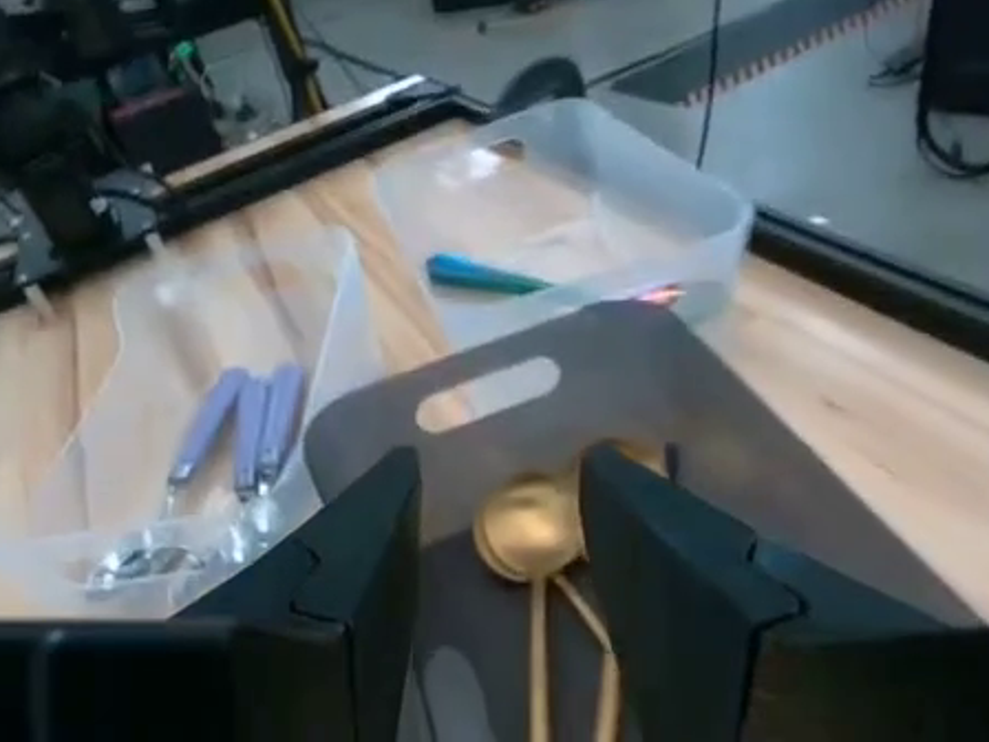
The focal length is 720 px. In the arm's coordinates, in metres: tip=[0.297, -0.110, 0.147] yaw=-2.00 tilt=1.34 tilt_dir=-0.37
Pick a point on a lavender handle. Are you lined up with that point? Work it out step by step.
Lavender handle: pixel (199, 436)
Spot straight below the gripper: below the image
Gap right in the image ≈ -0.186 m
Gap up in the image ≈ 0.222 m
Image right, in the arm's axes = (cos(yaw), sin(yaw)) = (cos(-2.00), sin(-2.00)) = (-0.416, -0.909)
Image up, in the arm's axes = (-sin(yaw), cos(yaw)) = (0.909, -0.416)
Move = gap right · image right + gap up · image up = -0.186 · (-0.416, -0.909) + 0.222 · (0.909, -0.416) = (0.279, 0.077) m
Target = tip + move = (0.297, -0.110) + (0.279, 0.077) = (0.576, -0.033) m
Length of the move = √(0.279² + 0.077²) = 0.289 m
Lined up (within 0.02 m)? 0.289 ≥ 0.02, so no
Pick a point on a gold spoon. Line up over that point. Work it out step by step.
Gold spoon: pixel (524, 524)
Spot straight below the gripper: below the image
Gap right in the image ≈ -0.013 m
Gap up in the image ≈ 0.115 m
Image right, in the arm's axes = (cos(yaw), sin(yaw)) = (cos(-2.00), sin(-2.00)) = (-0.416, -0.909)
Image up, in the arm's axes = (-sin(yaw), cos(yaw)) = (0.909, -0.416)
Move = gap right · image right + gap up · image up = -0.013 · (-0.416, -0.909) + 0.115 · (0.909, -0.416) = (0.110, -0.036) m
Target = tip + move = (0.297, -0.110) + (0.110, -0.036) = (0.407, -0.146) m
Length of the move = √(0.110² + (-0.036)²) = 0.116 m
Lined up to begin with (within 0.02 m)? 0.116 ≥ 0.02, so no
